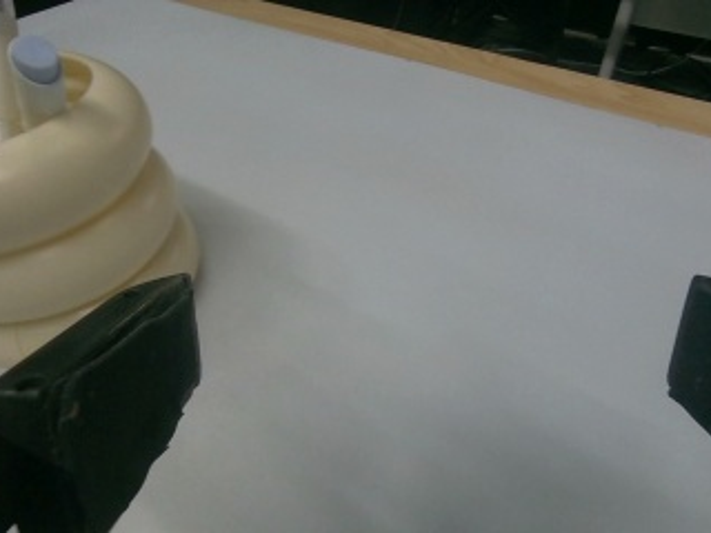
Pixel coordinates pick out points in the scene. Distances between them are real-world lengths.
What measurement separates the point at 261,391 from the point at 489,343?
0.097 meters

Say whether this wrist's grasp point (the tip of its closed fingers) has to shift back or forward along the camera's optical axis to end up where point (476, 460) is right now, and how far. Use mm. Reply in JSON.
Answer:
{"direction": "forward", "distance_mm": 59}

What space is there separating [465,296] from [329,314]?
0.063 m

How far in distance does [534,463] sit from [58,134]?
0.191 meters

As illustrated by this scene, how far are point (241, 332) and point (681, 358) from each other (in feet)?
0.571

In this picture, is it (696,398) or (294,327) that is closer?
(696,398)

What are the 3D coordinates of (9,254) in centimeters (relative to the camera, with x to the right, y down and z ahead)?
(-11.2, -0.4, 16.2)

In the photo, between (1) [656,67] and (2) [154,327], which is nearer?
(2) [154,327]

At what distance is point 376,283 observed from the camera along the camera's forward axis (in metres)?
0.232

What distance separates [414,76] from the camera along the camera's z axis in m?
0.383

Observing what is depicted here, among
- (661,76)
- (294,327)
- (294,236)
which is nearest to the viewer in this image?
(294,327)

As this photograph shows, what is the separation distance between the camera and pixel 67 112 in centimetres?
15.8

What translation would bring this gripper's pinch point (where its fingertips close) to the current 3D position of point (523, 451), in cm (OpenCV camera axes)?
(4.5, 6.1, 5.9)

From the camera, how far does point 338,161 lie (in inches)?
12.04

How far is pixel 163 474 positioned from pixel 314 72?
324mm

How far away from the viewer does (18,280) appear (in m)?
0.166

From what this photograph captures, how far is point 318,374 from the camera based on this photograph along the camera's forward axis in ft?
0.654

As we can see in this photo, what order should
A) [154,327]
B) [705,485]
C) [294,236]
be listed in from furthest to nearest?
[294,236]
[705,485]
[154,327]

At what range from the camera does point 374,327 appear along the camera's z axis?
21.4 cm

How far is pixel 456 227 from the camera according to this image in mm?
256

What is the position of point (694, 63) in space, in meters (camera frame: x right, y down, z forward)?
(1.205, -0.723, 1.633)

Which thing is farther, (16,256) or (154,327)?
(16,256)

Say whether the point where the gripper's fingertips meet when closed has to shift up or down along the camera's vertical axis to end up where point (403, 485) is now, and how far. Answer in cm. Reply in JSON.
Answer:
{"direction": "down", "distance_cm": 6.9}

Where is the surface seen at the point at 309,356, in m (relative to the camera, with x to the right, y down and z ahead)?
(-0.019, 0.038, 0.206)

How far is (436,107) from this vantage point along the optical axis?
0.346 metres

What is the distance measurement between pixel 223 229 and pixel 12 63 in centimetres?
13.5

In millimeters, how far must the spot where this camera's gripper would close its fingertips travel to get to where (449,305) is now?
112
